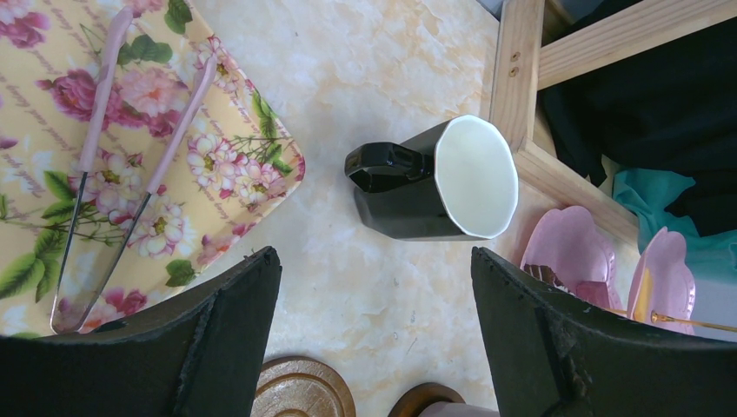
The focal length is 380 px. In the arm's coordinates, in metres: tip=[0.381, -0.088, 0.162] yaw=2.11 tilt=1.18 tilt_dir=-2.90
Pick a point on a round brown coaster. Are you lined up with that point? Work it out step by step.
Round brown coaster: at (302, 390)
Going straight down, the gripper lands at: (256, 271)
Offset right in the picture ≈ 0.038 m
Offset up in the picture ≈ -0.082 m
Picture right, in the arm's axes = (cos(yaw), sin(yaw)) = (cos(2.11), sin(2.11)) = (-0.513, 0.858)
Picture up, in the arm's axes = (-sin(yaw), cos(yaw)) = (-0.858, -0.513)
Move = offset right × picture right + offset up × picture up = 0.038 × (-0.513, 0.858) + (-0.082) × (-0.858, -0.513) = (0.051, 0.075) m
New position = tip + move = (0.381, -0.088) + (0.051, 0.075) = (0.432, -0.013) m
Length of the move = √(0.051² + 0.075²) = 0.091 m
Lined up (within 0.02 m)? 0.091 ≥ 0.02, so no
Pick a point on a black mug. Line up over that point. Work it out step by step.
Black mug: at (436, 190)
Going straight down, the gripper lands at: (256, 271)
Offset right in the picture ≈ 0.071 m
Offset up in the picture ≈ 0.046 m
Picture right, in the arm's axes = (cos(yaw), sin(yaw)) = (cos(2.11), sin(2.11)) = (-0.513, 0.858)
Picture up, in the arm's axes = (-sin(yaw), cos(yaw)) = (-0.858, -0.513)
Move = offset right × picture right + offset up × picture up = 0.071 × (-0.513, 0.858) + 0.046 × (-0.858, -0.513) = (-0.076, 0.037) m
New position = tip + move = (0.381, -0.088) + (-0.076, 0.037) = (0.305, -0.051) m
Length of the move = √((-0.076)² + 0.037²) = 0.085 m
Lined up before the move (within 0.02 m)? 0.085 ≥ 0.02, so no
